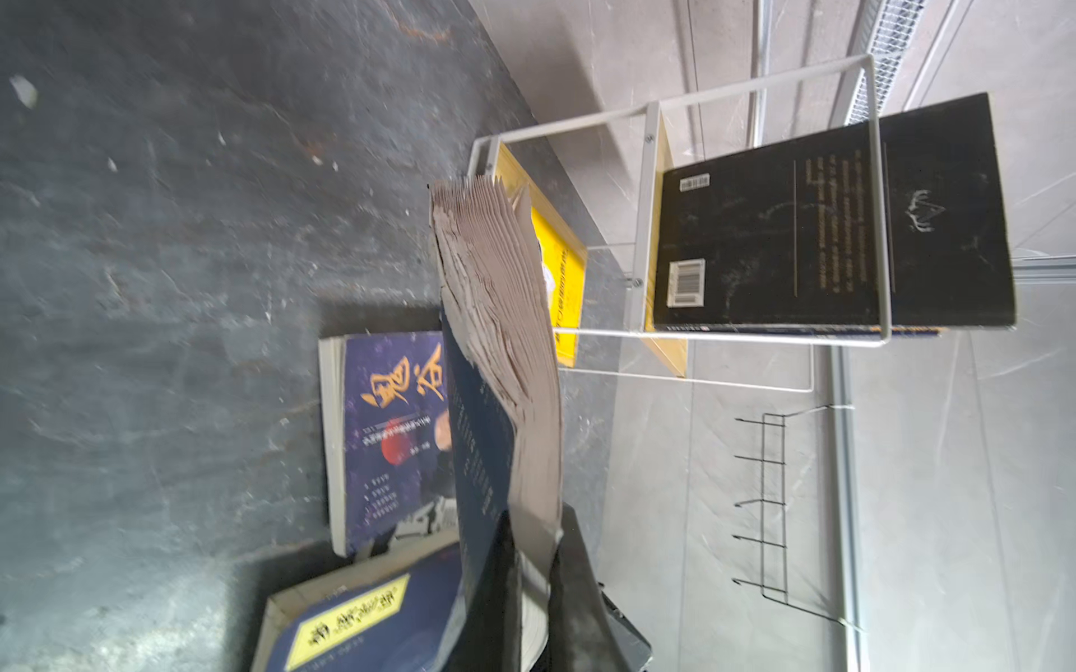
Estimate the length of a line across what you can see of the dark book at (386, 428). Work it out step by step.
Physical size: about 14.9 cm
Opposite edges: (380, 334), (394, 527)
Apparent size = sqrt((394 - 380)^2 + (527 - 334)^2) = 194 px
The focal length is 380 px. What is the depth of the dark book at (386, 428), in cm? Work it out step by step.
Depth = focal length * physical size / apparent size = 380 * 14.9 / 194 = 29.2 cm
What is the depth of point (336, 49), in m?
0.288
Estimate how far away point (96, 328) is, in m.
0.183
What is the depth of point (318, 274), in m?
0.279
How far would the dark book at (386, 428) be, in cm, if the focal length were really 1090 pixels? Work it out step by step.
Depth = focal length * physical size / apparent size = 1090 * 14.9 / 194 = 83.7 cm
